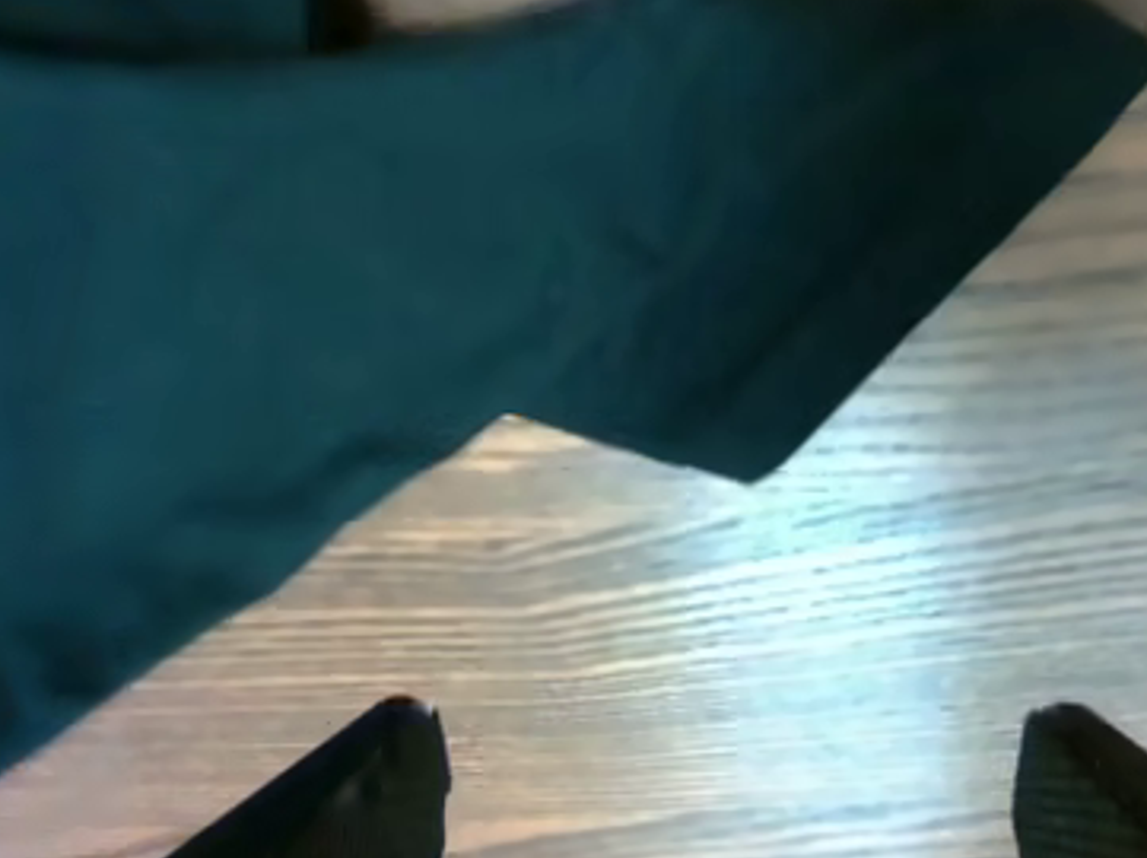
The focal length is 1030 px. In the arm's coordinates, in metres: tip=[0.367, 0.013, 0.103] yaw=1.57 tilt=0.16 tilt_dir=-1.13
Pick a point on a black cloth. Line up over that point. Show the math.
Black cloth: at (160, 265)
Going straight down, the gripper lands at: (817, 280)
Gap right in the image ≈ -0.137 m
Gap up in the image ≈ -0.006 m
Image right, in the arm's axes = (cos(yaw), sin(yaw)) = (cos(1.57), sin(1.57)) = (0.001, 1.000)
Image up, in the arm's axes = (-sin(yaw), cos(yaw)) = (-1.000, 0.001)
Move = gap right × image right + gap up × image up = -0.137 × (0.001, 1.000) + (-0.006) × (-1.000, 0.001) = (0.006, -0.137) m
New position = tip + move = (0.367, 0.013) + (0.006, -0.137) = (0.373, -0.124) m
Distance to move = √(0.006² + (-0.137)²) = 0.137 m
Lined up to begin with (within 0.02 m)? 0.137 ≥ 0.02, so no
